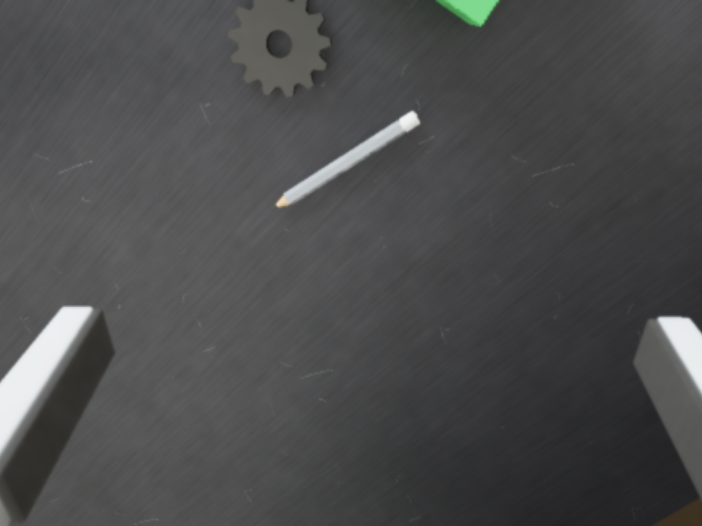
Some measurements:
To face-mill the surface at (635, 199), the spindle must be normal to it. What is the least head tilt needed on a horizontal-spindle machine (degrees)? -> Around 90 degrees.
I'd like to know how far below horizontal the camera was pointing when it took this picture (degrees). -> Around 67 degrees.
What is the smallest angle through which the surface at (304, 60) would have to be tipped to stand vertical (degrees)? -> Around 90 degrees.
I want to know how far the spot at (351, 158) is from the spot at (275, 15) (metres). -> Around 0.089m.
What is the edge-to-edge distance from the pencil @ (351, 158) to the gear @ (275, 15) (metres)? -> Around 0.043m.
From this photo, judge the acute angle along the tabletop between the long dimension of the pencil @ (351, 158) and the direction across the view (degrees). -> Around 34 degrees.
